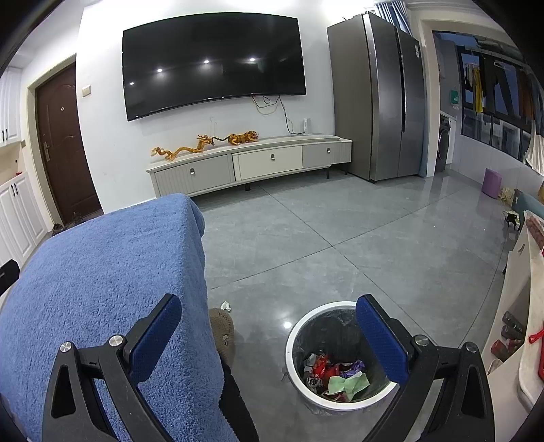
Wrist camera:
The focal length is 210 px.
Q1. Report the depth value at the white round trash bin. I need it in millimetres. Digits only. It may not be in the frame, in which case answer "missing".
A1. 481

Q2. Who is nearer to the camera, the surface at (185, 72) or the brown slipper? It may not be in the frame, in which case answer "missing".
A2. brown slipper

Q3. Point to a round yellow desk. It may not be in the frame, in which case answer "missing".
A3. missing

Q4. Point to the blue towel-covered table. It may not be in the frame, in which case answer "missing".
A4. (102, 279)

